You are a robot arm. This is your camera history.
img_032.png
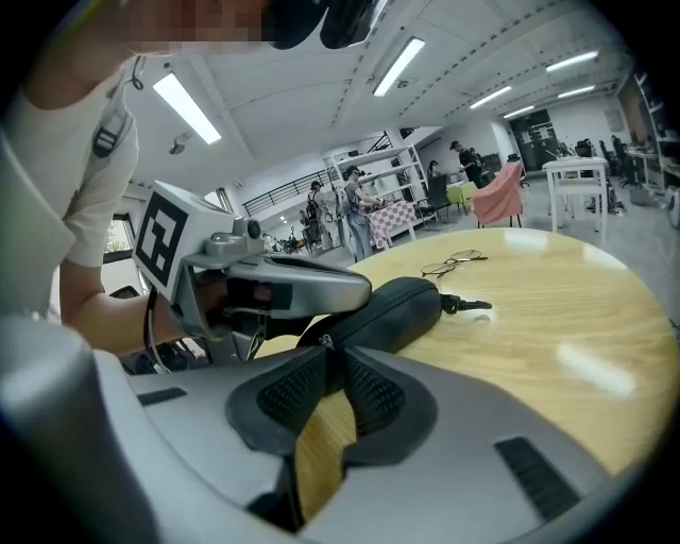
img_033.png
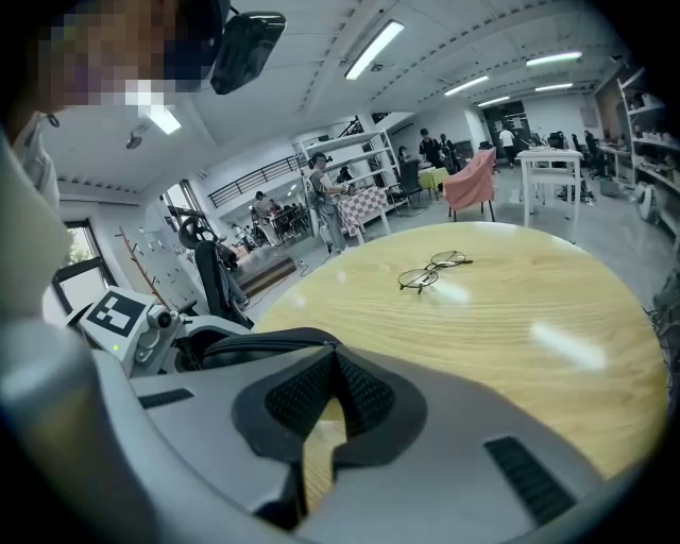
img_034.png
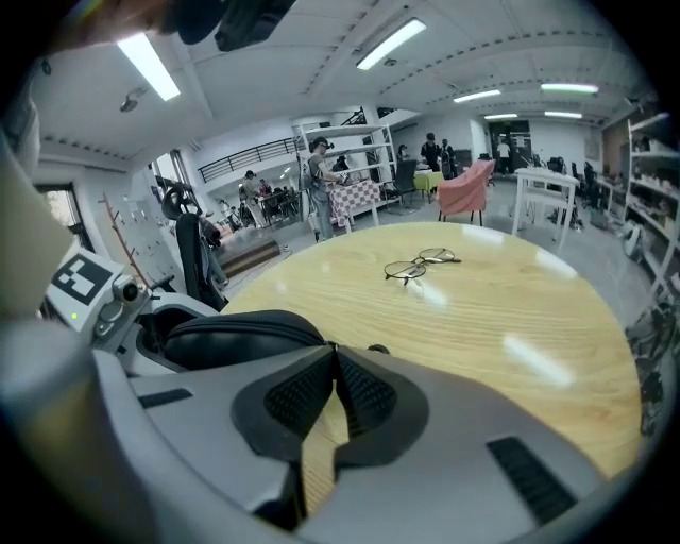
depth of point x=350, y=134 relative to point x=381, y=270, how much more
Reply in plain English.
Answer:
About 260 cm further away.
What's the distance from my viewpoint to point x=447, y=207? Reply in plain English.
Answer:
Somewhere near 166 cm.
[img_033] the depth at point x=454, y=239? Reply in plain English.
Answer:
I'd estimate 28 cm.
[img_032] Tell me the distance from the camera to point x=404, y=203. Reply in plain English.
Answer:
Roughly 208 cm from the viewpoint.
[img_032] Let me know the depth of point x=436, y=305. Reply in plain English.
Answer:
About 14 cm.
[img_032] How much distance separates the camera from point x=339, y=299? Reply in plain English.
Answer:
Around 12 cm.
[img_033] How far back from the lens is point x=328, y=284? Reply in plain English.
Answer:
Around 33 cm.
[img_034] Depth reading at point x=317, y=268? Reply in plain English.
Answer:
Looks like 31 cm.
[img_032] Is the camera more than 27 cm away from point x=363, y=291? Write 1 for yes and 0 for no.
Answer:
0
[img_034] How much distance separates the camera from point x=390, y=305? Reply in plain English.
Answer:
Estimated at 18 cm.
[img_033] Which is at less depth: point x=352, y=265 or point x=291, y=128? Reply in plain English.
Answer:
That would be point x=352, y=265.
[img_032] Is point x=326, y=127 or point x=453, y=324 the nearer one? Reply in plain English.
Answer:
Point x=453, y=324 is nearer.
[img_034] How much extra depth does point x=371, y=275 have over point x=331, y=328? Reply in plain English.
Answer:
Looks like 7 cm.
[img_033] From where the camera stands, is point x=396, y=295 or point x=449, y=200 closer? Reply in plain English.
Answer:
Looks like point x=396, y=295.
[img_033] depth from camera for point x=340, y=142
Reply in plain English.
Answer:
It's about 264 cm away.
